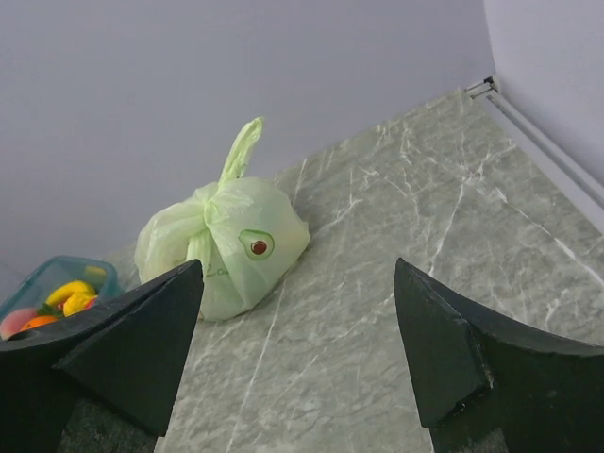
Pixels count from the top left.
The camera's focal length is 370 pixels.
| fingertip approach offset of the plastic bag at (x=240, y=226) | 25.2 cm |
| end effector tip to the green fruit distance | 37.7 cm |
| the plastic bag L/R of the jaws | left |
